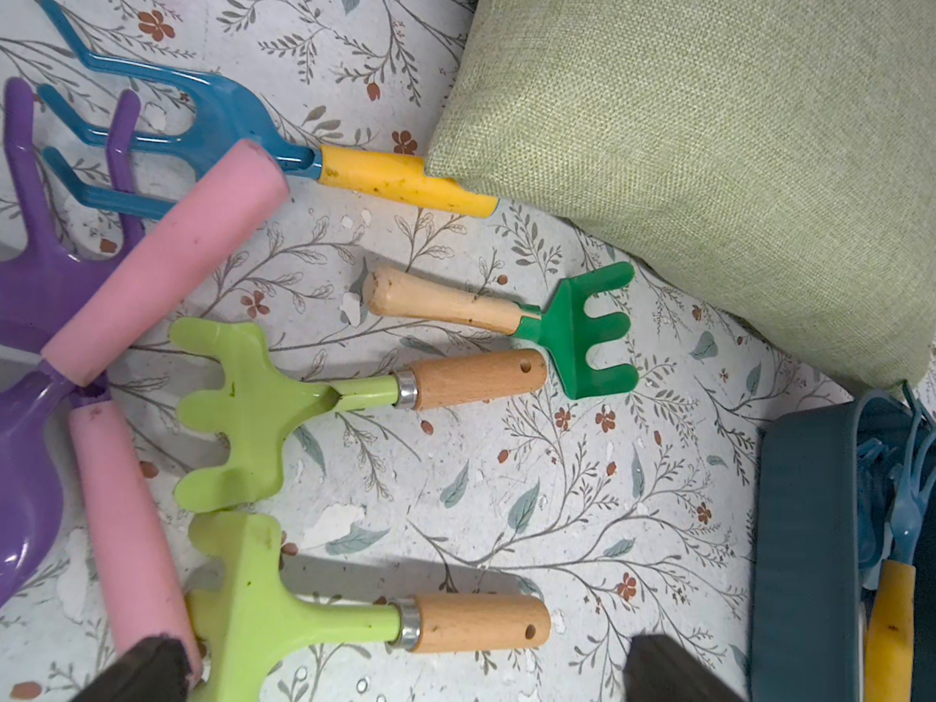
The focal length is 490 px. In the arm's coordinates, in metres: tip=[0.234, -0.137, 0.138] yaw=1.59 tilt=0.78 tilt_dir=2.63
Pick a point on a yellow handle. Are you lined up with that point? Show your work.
Yellow handle: at (391, 177)
Where the gripper would land if it went straight down: (279, 564)
Error right in the picture ~ 0.043 m
Error up in the picture ~ 0.172 m
Picture right, in the arm's axes = (cos(yaw), sin(yaw)) = (cos(1.59), sin(1.59)) = (-0.019, 1.000)
Picture up, in the arm's axes = (-sin(yaw), cos(yaw)) = (-1.000, -0.019)
Move = error right * picture right + error up * picture up = 0.043 * (-0.019, 1.000) + 0.172 * (-1.000, -0.019) = (-0.173, 0.040) m
New position = tip + move = (0.234, -0.137) + (-0.173, 0.040) = (0.061, -0.097) m
Distance to move = sqrt((-0.173)**2 + 0.040**2) = 0.178 m
Lined up (within 0.02 m)? 0.178 >= 0.02, so no
